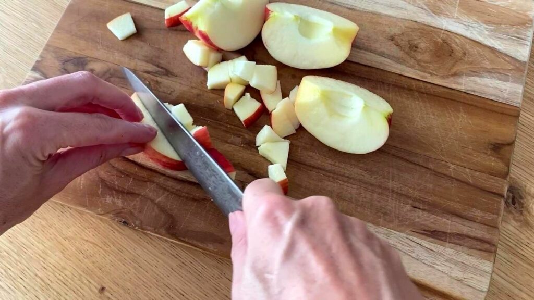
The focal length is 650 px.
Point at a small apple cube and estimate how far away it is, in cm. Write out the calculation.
Pixel: (248, 110)
Edges: (244, 94), (251, 124)
Size in pixels = sqrt((251 - 244)^2 + (124 - 94)^2) = 31 px
Actual size ≈ 2.2 cm
Depth = focal length * actual size / size in pixels = 650 * 2.2 / 31 = 46.1 cm
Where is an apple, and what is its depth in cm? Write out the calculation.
Pixel: (342, 114)
Edges: (298, 92), (387, 135)
Size in pixels = sqrt((387 - 298)^2 + (135 - 92)^2) = 99 px
Actual size ≈ 7.0 cm
Depth = focal length * actual size / size in pixels = 650 * 7.0 / 99 = 46.0 cm
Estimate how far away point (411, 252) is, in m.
0.431
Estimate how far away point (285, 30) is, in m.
0.471
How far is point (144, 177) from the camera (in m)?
0.452
